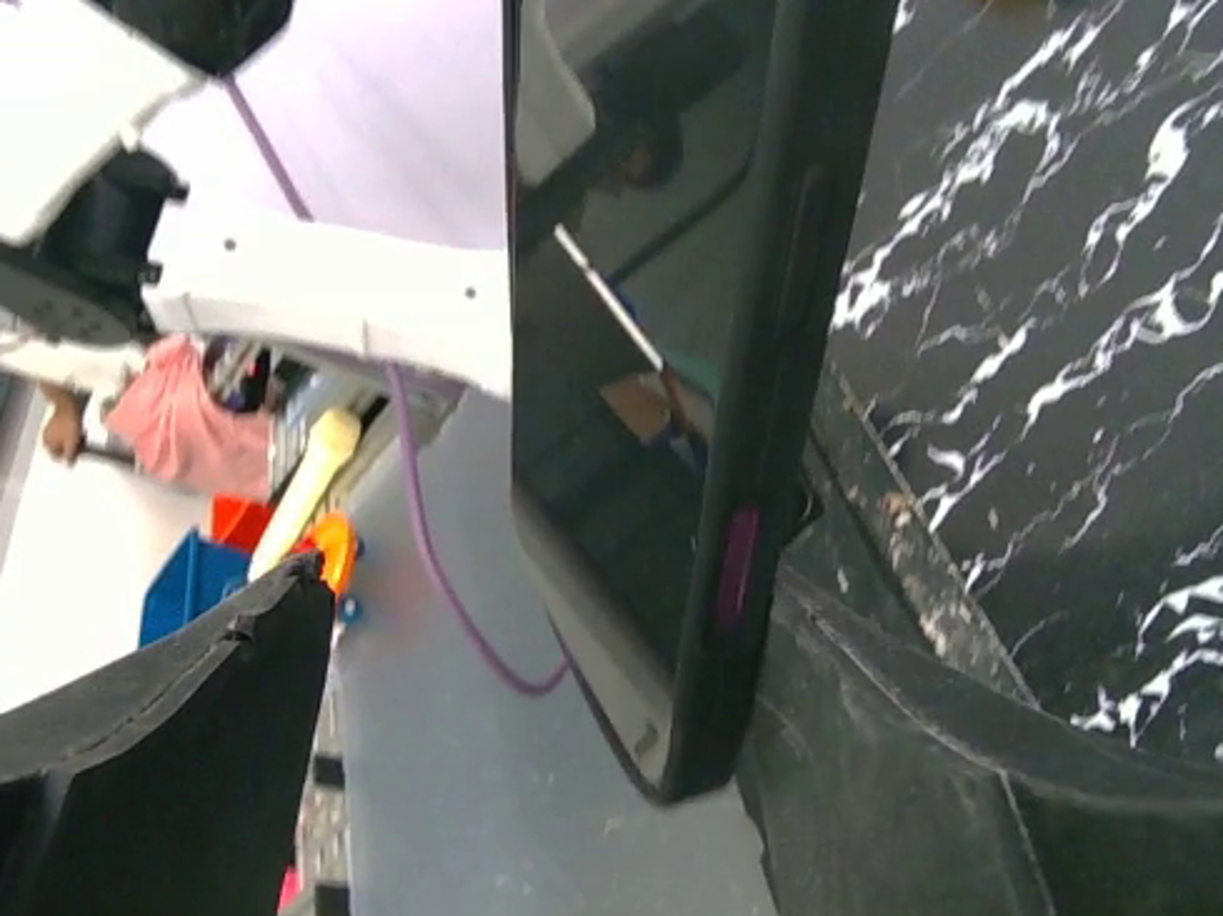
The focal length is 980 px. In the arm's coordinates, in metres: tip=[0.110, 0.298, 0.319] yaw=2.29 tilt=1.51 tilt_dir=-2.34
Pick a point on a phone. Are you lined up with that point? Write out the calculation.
Phone: pixel (716, 13)
Going straight down, the gripper lands at: (603, 599)
Error right in the image ≈ 0.074 m
Error up in the image ≈ 0.020 m
Image right, in the arm's axes = (cos(yaw), sin(yaw)) = (cos(2.29), sin(2.29)) = (-0.659, 0.752)
Image up, in the arm's axes = (-sin(yaw), cos(yaw)) = (-0.752, -0.659)
Move = error right × image right + error up × image up = 0.074 × (-0.659, 0.752) + 0.020 × (-0.752, -0.659) = (-0.064, 0.042) m
Target = tip + move = (0.110, 0.298) + (-0.064, 0.042) = (0.046, 0.340) m
Length of the move = √((-0.064)² + 0.042²) = 0.077 m
Lined up (within 0.02 m)? 0.077 ≥ 0.02, so no
